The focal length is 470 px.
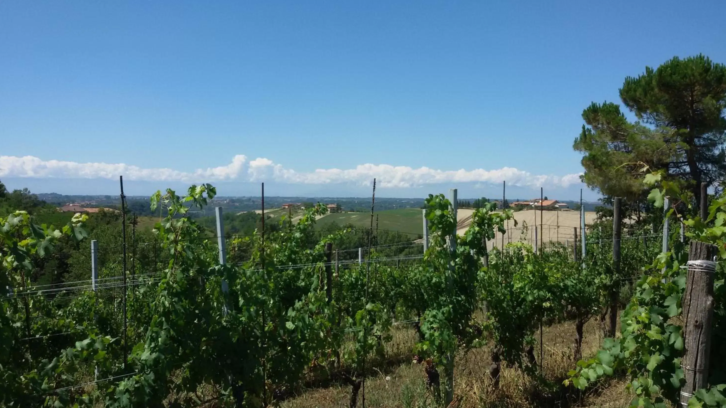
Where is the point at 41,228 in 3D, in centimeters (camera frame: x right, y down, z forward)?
(-175, 14, 258)

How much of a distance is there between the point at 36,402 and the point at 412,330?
5156 mm

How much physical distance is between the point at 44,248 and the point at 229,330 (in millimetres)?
1212

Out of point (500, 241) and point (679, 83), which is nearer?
point (679, 83)

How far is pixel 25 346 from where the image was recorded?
10.8ft

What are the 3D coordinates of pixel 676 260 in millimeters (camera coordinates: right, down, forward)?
(1657, 299, 2480)

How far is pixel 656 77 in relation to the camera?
13616 mm

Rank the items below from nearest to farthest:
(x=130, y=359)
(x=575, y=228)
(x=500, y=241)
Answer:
(x=130, y=359), (x=575, y=228), (x=500, y=241)

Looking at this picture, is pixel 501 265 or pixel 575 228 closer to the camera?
pixel 501 265

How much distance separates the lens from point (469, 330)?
4.62 meters

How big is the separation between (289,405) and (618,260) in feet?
13.8

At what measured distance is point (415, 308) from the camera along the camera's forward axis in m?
6.78

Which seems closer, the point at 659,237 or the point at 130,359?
the point at 130,359

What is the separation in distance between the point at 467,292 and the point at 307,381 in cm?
225

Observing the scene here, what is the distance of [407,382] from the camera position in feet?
15.5

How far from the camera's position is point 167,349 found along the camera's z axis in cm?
287

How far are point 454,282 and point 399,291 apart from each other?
2.46 meters

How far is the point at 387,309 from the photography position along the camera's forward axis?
6.85m

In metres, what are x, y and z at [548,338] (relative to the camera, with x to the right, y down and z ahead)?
(2.67, 1.95, 6.79)

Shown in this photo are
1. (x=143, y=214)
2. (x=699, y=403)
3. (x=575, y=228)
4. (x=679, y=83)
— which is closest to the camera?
(x=699, y=403)

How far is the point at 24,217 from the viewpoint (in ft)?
7.82

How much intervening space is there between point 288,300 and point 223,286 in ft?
4.77

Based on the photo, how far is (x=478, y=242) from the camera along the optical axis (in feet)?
13.7
